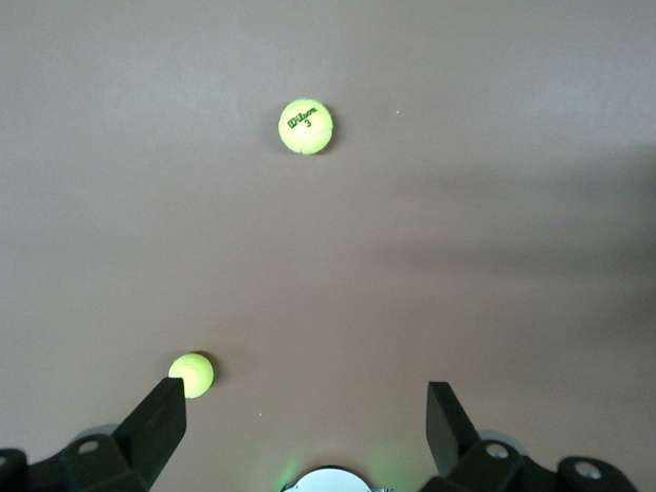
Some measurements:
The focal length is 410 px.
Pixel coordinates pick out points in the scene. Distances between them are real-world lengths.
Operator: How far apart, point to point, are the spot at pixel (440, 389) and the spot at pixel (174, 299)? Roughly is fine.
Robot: 58 centimeters.
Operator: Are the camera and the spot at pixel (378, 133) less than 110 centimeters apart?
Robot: Yes.
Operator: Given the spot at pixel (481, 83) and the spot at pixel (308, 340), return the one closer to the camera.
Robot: The spot at pixel (481, 83).
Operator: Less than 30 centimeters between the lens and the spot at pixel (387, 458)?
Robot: No.
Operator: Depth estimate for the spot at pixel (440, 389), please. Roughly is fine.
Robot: 14 centimeters.
